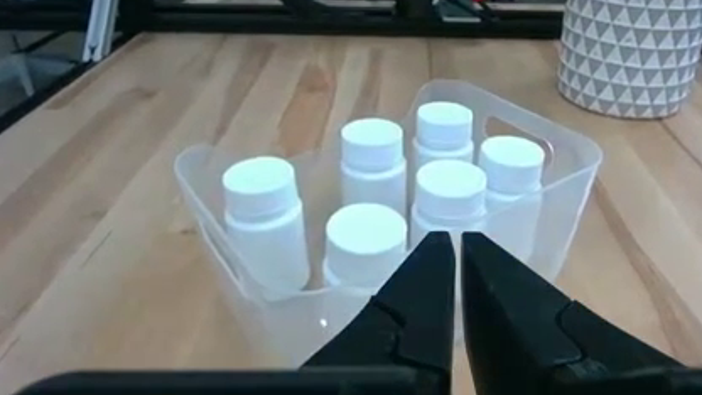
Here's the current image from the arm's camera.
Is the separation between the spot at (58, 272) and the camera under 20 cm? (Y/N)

N

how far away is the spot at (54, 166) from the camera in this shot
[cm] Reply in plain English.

The depth of the spot at (54, 166) is 45.3 cm.

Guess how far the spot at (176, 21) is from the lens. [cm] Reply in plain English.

The z-distance from the camera to the spot at (176, 21) is 73.7 cm.

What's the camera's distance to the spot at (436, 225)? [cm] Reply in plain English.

Looking through the camera, the spot at (436, 225) is about 27.2 cm away.

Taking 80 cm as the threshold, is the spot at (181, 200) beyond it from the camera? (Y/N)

N

